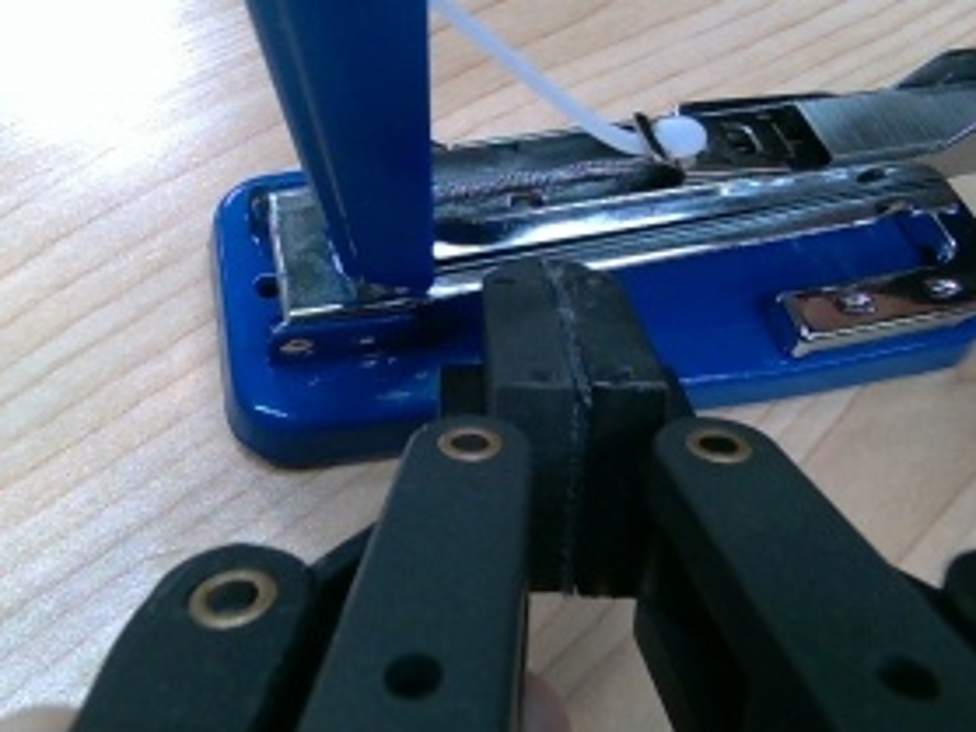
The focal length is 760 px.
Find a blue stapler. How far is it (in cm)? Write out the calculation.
Location: (795, 250)
Opposite edges: (253, 180), (946, 180)
Apparent size = 946 - 253 = 693 px
Actual size ~ 11.8 cm
Distance from the camera = focal length * actual size / apparent size = 760 * 11.8 / 693 = 12.9 cm
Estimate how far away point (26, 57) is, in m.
0.151
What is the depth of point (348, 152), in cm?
7.3
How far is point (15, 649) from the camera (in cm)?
9.3
